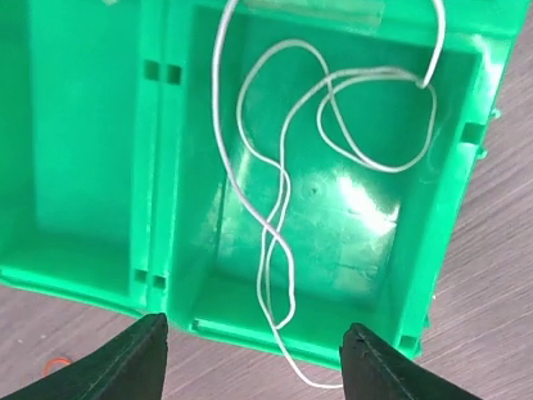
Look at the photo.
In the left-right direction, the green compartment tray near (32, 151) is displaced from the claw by 0.13 meters to the left.
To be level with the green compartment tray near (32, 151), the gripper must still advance 0.16 meters.
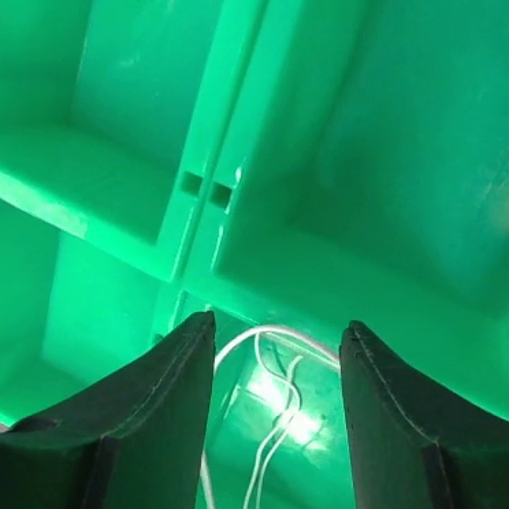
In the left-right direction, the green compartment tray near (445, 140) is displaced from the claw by 0.07 meters to the right.
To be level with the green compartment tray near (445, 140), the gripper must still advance 0.09 meters.
